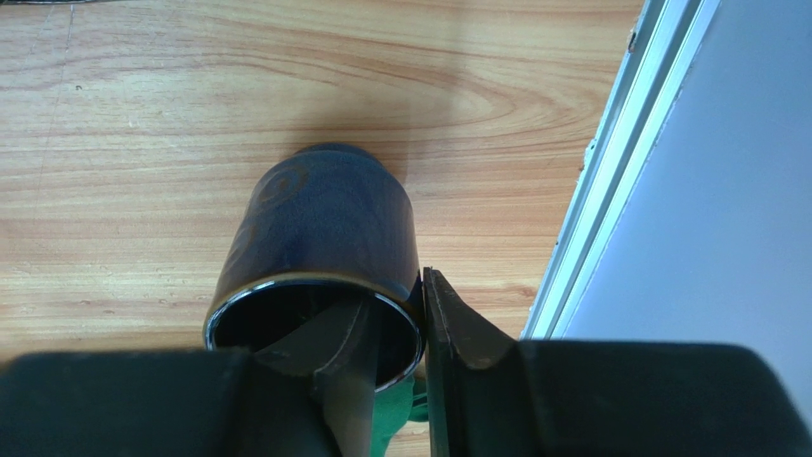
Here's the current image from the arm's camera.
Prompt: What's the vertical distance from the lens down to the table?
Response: 0.154 metres

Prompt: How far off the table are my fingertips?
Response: 0.048 metres

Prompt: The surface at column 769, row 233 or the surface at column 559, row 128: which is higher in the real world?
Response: the surface at column 769, row 233

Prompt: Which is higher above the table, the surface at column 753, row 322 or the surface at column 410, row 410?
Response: the surface at column 753, row 322

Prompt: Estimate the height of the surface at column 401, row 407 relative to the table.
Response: 0.026 metres

